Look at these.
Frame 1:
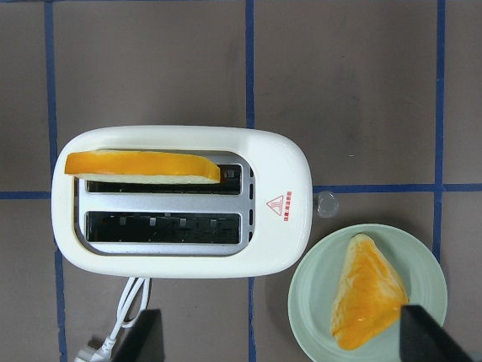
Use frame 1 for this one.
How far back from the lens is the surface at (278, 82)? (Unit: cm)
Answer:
48.2
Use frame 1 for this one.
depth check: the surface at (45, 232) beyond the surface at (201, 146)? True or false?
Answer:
True
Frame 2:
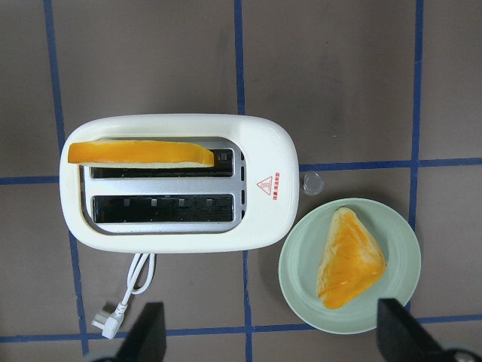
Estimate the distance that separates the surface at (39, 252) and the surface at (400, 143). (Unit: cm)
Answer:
53.0
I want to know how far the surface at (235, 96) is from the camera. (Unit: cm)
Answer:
46.8
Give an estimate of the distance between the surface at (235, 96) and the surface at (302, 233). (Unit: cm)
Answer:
21.1
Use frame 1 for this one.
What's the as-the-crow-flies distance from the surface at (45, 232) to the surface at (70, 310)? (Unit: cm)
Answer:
10.6
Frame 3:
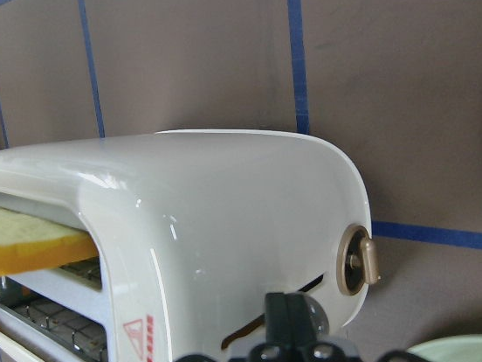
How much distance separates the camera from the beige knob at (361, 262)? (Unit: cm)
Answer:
22.1
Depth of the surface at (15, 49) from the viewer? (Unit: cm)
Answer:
51.0
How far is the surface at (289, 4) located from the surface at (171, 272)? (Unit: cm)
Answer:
20.2
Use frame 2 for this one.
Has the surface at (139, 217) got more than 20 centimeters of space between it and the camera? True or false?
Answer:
True
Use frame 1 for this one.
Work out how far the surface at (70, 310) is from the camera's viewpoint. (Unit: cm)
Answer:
50.9
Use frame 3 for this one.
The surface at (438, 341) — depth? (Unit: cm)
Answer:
22.9
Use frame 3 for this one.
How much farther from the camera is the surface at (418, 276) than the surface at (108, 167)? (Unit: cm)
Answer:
8.4
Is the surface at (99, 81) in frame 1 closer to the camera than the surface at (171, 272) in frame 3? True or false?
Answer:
False
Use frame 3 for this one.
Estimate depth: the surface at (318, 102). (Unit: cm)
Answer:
26.9
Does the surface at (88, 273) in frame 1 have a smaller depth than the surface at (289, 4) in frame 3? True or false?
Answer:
False
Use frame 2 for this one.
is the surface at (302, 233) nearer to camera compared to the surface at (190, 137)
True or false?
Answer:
False
